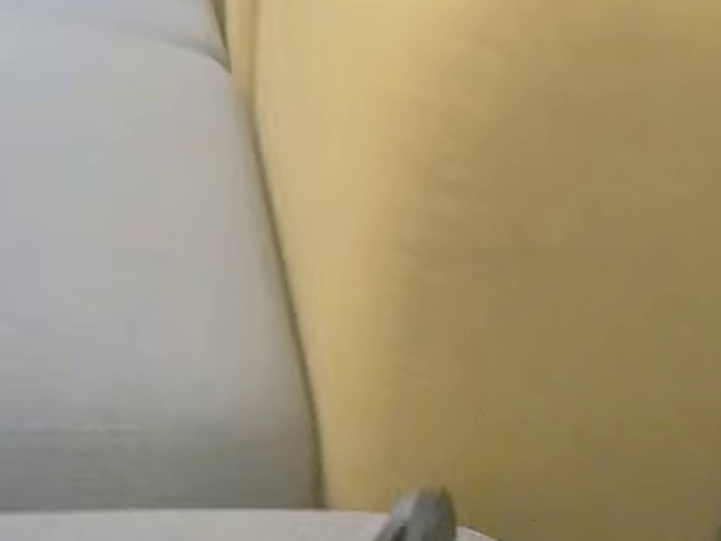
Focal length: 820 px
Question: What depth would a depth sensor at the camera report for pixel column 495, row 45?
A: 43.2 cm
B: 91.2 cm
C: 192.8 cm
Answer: A

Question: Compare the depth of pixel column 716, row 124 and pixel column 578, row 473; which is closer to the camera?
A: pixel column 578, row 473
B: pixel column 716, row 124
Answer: B

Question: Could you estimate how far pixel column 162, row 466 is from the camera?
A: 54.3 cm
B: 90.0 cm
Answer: A

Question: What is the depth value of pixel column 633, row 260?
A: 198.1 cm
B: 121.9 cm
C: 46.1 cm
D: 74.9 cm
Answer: C

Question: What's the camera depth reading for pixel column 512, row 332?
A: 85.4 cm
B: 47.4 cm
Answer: B

